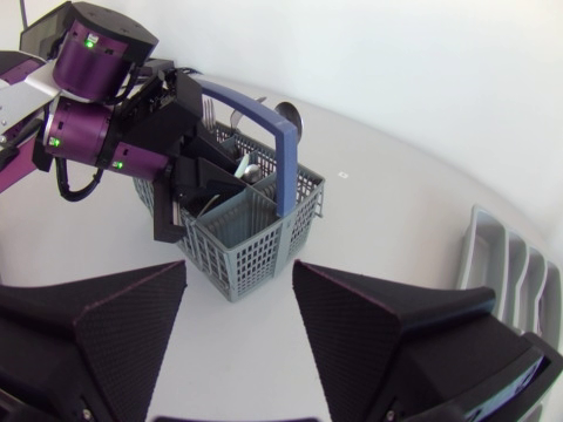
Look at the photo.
Q: Quick one: depth of point (x=353, y=409) in mm? Digits only.
A: 66
Q: What's farther from the viewpoint: point (x=129, y=409) or point (x=97, y=32)?
A: point (x=97, y=32)
Q: Camera distance of point (x=47, y=188) in mm? Digits only.
A: 412
